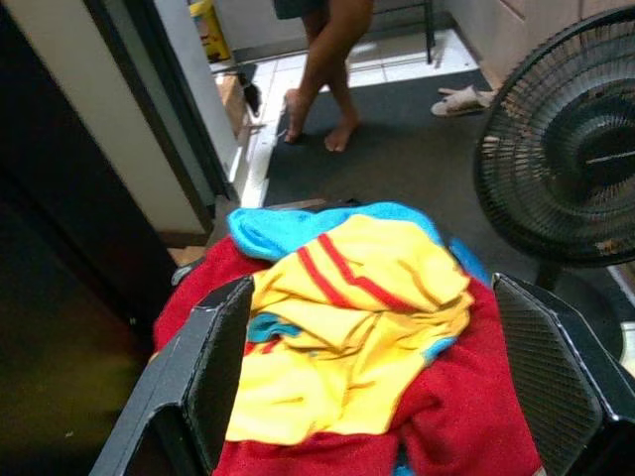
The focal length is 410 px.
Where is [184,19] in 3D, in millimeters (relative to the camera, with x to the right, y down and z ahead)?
(-354, -569, 1035)

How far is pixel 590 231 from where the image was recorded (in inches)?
22.06

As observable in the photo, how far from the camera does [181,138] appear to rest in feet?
3.402

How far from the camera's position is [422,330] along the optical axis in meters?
0.334

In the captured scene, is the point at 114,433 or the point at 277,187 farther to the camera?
the point at 277,187

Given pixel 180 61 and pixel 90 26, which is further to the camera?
pixel 180 61

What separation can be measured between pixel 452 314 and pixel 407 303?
45 mm

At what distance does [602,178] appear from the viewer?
523 mm

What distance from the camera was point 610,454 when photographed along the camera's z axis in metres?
0.069

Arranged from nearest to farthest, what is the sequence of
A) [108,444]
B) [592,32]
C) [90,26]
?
1. [108,444]
2. [592,32]
3. [90,26]

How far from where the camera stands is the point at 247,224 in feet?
1.341

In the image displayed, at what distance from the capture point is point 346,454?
0.847 feet

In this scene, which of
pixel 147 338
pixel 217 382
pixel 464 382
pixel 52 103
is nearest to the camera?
pixel 217 382

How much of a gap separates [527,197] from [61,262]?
535 millimetres

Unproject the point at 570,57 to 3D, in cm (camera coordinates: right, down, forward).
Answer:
(29.3, -21.7, 47.6)

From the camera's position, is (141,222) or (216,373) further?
(141,222)

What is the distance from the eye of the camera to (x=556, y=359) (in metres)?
0.079

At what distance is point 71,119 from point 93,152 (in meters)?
0.033

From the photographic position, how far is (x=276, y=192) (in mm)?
1280

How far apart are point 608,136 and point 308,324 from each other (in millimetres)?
457

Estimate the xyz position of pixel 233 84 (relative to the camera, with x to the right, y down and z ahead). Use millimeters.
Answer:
(-305, -539, 1400)

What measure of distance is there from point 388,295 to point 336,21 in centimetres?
103.6

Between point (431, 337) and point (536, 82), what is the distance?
1.172ft
